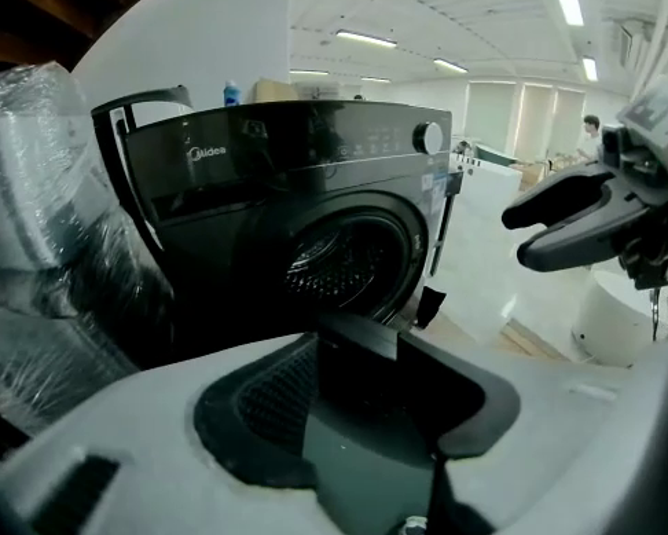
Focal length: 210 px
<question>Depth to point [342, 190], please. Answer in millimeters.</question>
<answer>That's 320 millimeters.</answer>
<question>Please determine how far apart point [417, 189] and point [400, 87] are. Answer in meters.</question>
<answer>Approximately 7.311 meters.</answer>
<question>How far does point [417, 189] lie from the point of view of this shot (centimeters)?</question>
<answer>Roughly 39.4 centimeters.</answer>
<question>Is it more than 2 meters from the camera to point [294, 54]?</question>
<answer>yes</answer>
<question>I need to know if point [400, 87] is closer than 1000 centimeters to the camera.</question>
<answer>yes</answer>
